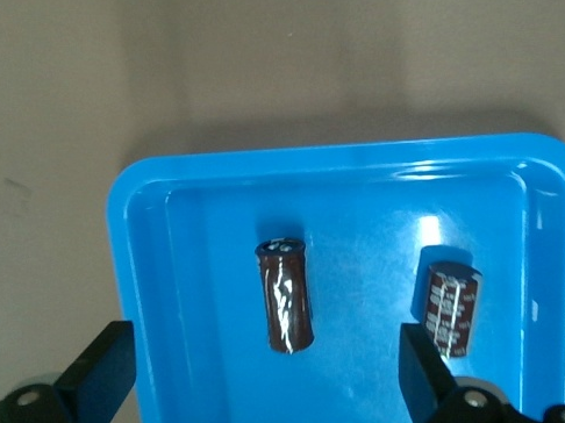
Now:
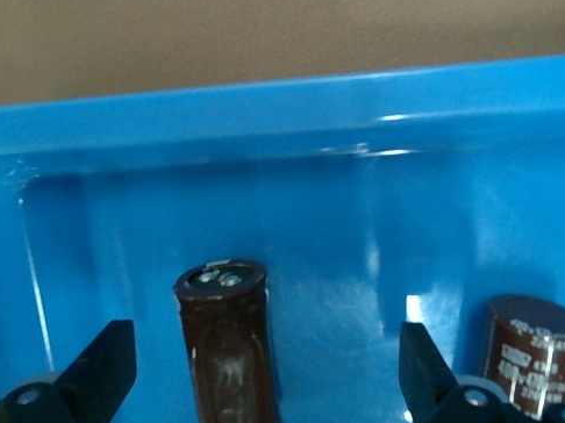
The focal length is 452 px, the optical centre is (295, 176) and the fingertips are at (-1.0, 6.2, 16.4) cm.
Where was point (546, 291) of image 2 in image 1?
[465, 259]
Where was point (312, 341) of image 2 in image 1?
[331, 285]
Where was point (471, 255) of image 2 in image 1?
[421, 238]
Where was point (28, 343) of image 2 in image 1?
[169, 279]
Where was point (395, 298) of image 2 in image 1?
[378, 262]
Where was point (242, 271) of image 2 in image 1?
[291, 244]
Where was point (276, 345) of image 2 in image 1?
[310, 286]
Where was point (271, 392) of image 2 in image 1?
[307, 313]
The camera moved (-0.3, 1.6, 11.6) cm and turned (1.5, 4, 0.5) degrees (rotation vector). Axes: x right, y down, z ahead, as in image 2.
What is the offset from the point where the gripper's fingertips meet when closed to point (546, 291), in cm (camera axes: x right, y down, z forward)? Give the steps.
Match in image 1: (465, 259)
Lens distortion: small
Corrected for the turn = (465, 259) rotated by (-1.5, -4, -0.5) degrees = (431, 268)
Disparity in x = 431 - 546 = -115 px
Pixels from centre = 431 - 295 = 136 px
Depth = (focal length * move right - pixels from centre * move ahead) / disparity = (452 * (-0.3) - 136 * 11.6) / (-115) = (-135.6 - 1577.6) / (-115) = -1713.2 / (-115) = 14.9 cm
Right of the camera = (x - centre x) * depth / focal length = (546 - 295) * 14.9 / 452 = 8.3 cm
Down from the camera = (y - centre y) * depth / focal length = (291 - 176) * 14.9 / 452 = 3.8 cm
Offset = (right, down, depth) - fingertips = (8.3, 3.8, 14.9) - (-1.0, 6.2, 16.4) = (9.3, -2.4, -1.5) cm
Would the fingertips close on that exact spot? no
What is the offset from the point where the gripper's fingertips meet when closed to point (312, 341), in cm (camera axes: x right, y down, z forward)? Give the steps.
Match in image 1: (331, 285)
Lens distortion: small
Corrected for the turn = (331, 285) rotated by (-1.5, -4, -0.5) degrees = (301, 297)
Disparity in y = 297 - 341 = -44 px
Pixels from centre = 297 - 176 = 121 px
Depth = (focal length * move down - pixels from centre * move ahead) / disparity = (452 * 1.6 - 121 * 11.6) / (-44) = (723.2 - 1403.6) / (-44) = -680.4 / (-44) = 15.5 cm
Right of the camera = (x - centre x) * depth / focal length = (312 - 295) * 15.5 / 452 = 0.6 cm
Down from the camera = (y - centre y) * depth / focal length = (341 - 176) * 15.5 / 452 = 5.7 cm
Offset = (right, down, depth) - fingertips = (0.6, 5.7, 15.5) - (-1.0, 6.2, 16.4) = (1.6, -0.5, -0.9) cm
Would the fingertips close on that exact spot? yes
